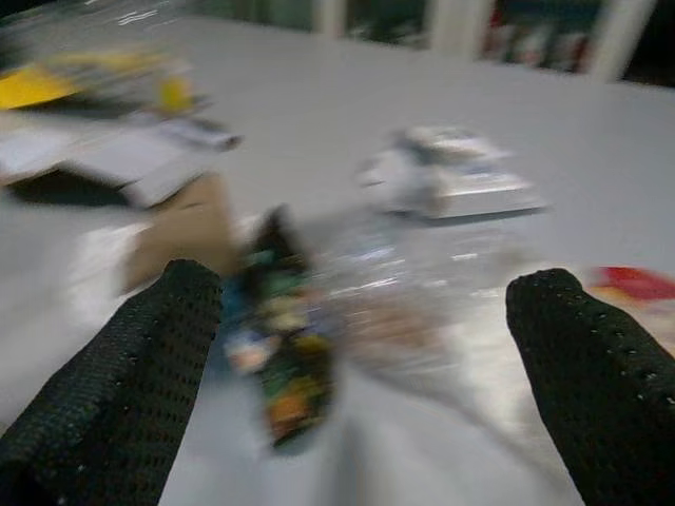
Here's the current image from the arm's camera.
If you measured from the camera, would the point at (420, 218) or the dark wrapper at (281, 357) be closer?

The dark wrapper at (281, 357)

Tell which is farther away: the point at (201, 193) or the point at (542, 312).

The point at (201, 193)

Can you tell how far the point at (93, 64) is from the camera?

15.7 in

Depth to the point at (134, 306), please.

3.0 in

